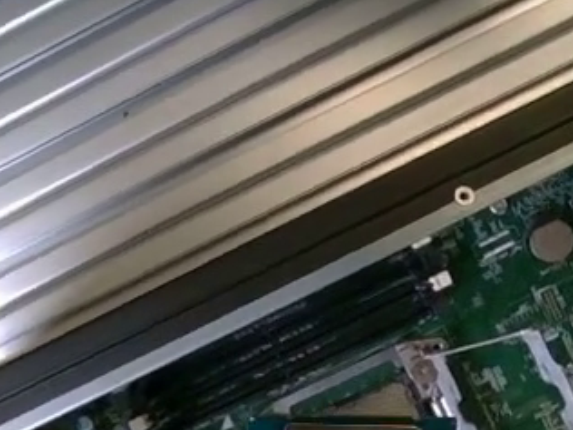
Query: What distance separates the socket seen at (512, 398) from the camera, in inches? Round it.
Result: 12 inches.
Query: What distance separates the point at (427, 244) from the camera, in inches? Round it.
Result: 12 inches.
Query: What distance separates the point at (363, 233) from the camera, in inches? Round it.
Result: 7 inches.
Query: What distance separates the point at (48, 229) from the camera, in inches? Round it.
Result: 14 inches.
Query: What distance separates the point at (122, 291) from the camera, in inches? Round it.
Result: 14 inches.
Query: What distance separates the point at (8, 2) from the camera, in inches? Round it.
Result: 14 inches.
